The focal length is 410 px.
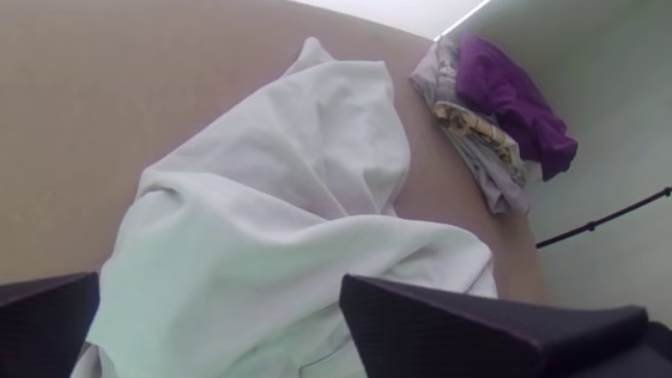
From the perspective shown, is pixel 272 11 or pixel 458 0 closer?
pixel 272 11

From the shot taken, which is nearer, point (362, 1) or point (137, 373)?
point (137, 373)

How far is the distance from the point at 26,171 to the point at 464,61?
62.9 cm

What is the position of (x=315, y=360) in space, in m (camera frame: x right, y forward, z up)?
(-0.010, 0.291, -0.128)

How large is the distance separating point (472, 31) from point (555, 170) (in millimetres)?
703

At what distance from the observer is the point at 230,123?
0.35m

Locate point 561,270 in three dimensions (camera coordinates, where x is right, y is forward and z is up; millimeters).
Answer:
(1007, 1586, -343)

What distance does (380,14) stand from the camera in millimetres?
991

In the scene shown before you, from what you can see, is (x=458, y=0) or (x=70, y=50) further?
(x=458, y=0)

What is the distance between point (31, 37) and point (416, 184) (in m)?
0.48

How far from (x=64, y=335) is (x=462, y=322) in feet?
0.27

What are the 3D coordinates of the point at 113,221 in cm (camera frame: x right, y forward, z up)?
(-16.5, 27.6, -2.6)

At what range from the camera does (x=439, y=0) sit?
1008 mm

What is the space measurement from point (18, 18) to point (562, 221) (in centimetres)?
199.4

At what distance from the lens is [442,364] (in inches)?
2.76

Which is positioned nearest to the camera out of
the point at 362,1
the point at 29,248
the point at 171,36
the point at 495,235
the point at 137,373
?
the point at 137,373

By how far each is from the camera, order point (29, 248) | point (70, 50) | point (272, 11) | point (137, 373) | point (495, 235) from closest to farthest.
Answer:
point (137, 373) → point (29, 248) → point (70, 50) → point (272, 11) → point (495, 235)

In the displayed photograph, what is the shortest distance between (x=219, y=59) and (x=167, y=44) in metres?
0.06

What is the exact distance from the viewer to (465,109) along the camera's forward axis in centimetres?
62.1

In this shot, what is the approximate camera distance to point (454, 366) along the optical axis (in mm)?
67

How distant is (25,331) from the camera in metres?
0.06

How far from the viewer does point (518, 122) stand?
62.1 cm

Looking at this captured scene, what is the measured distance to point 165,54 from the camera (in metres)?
0.36
